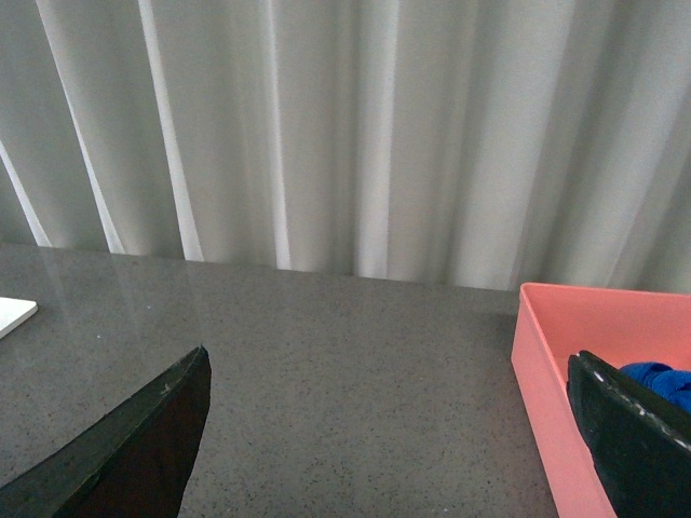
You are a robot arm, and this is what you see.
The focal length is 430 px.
How much do the fingers need to go left or right to get in line with the towel near x=671, y=383, in millimeters? Don't use digits.
Answer:
right two hundred eighty-two millimetres
Forward gap along the gripper's axis between gripper tips and the towel near x=671, y=383, in millimeters? Don't use digits.
Answer:
two hundred one millimetres
